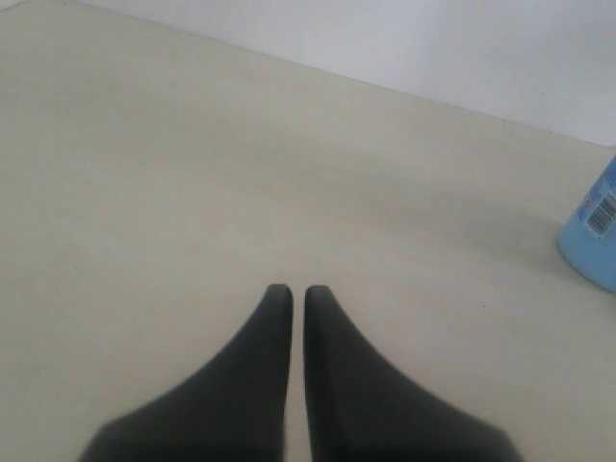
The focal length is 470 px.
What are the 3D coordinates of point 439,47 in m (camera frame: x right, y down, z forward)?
(0.170, -0.207, 0.609)

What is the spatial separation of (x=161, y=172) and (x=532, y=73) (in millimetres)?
480

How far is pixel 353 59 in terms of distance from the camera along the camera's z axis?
637 mm

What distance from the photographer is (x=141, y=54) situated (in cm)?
57.2

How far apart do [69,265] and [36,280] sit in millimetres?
21

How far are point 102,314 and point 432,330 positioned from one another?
0.708 feet

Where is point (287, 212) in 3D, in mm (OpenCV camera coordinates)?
(-16, 2, 398)

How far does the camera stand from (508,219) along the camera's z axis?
0.46 meters

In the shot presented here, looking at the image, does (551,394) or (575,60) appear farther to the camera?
(575,60)

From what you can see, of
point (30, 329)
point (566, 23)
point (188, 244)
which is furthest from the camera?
point (566, 23)

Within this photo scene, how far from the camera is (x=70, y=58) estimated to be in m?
0.53

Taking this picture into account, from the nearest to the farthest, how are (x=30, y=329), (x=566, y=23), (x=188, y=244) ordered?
(x=30, y=329), (x=188, y=244), (x=566, y=23)

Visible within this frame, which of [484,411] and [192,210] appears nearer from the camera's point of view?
[484,411]

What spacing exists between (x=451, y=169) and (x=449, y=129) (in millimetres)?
97

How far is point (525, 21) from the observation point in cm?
57.5

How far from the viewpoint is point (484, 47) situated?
59.9cm

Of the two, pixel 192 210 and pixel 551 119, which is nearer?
pixel 192 210

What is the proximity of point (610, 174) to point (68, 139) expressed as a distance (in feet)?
1.50

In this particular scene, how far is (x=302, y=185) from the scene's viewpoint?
433 millimetres

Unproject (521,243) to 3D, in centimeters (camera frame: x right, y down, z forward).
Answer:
(19.5, 3.0, 43.3)

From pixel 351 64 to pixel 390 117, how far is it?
113mm

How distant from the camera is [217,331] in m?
0.29

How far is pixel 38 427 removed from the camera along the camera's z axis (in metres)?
0.23
